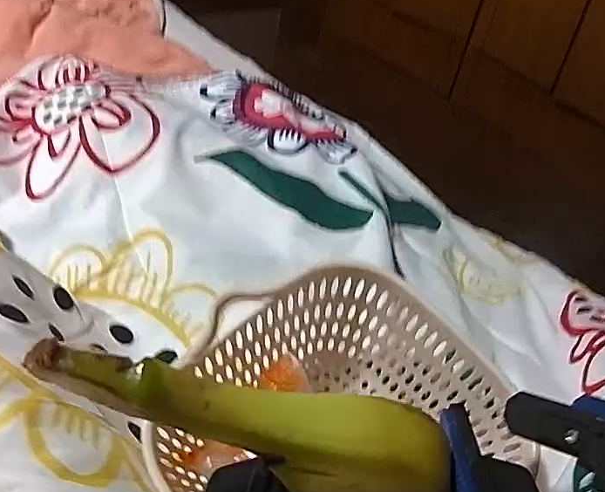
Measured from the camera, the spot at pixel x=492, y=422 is 26.8 cm away.
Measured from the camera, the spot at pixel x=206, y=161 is 43.9 cm away.
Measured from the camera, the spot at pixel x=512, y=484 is 8.5 cm away.
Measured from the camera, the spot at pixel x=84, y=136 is 43.4 cm away.
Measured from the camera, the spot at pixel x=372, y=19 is 210.4 cm away.
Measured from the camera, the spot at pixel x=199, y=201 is 40.9 cm away.
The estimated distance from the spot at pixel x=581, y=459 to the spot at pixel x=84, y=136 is 43.3 cm.
